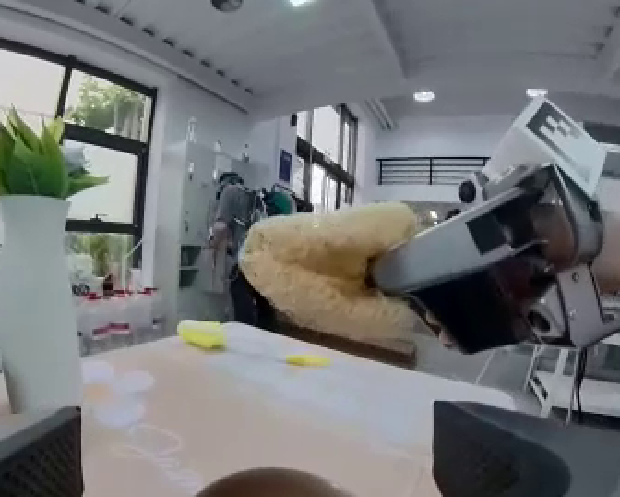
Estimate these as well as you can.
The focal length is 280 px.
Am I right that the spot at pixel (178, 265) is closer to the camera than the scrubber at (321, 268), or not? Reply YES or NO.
NO

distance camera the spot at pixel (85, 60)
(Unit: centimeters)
182.2 cm, roughly.

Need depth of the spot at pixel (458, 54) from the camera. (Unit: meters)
Maybe 2.341 m.

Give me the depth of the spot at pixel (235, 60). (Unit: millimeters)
Looks like 2668 mm.

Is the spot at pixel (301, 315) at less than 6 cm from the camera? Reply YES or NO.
NO

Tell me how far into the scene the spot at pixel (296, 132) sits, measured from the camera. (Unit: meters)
It's about 4.600 m away.

